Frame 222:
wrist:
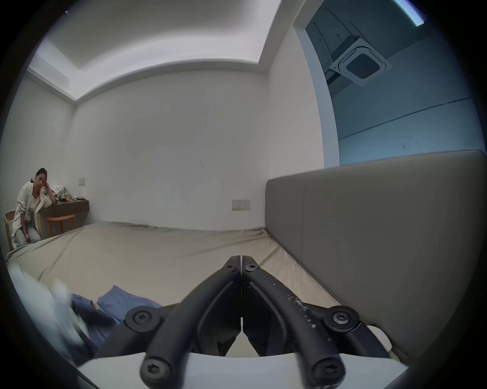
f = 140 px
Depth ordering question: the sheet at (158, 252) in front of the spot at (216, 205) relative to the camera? Yes.
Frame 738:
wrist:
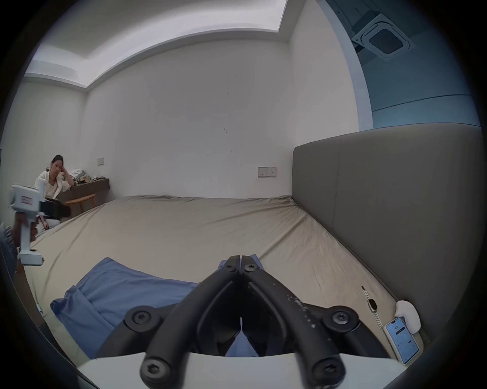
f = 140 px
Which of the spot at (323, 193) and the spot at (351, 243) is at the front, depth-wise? spot at (351, 243)
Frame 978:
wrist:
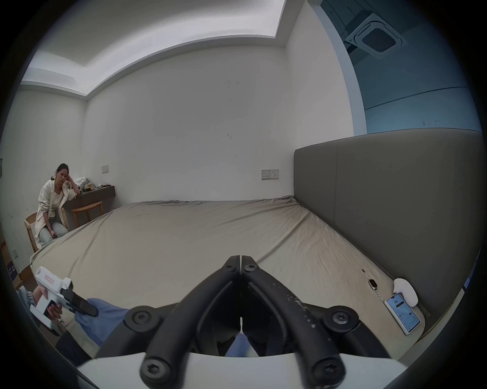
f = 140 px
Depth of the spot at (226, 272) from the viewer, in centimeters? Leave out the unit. 8.0
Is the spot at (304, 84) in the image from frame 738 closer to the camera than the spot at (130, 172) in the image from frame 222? Yes.
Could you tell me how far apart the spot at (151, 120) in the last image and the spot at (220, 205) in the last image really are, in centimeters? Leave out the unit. 126.8
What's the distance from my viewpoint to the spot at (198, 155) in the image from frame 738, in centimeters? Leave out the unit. 132.3
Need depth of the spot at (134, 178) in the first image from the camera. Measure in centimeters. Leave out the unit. 125.7
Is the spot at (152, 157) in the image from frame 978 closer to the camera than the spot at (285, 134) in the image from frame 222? No.
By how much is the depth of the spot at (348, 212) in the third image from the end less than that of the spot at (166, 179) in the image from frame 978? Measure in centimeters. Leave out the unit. 103.8
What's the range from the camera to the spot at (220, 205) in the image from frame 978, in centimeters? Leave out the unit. 131.9
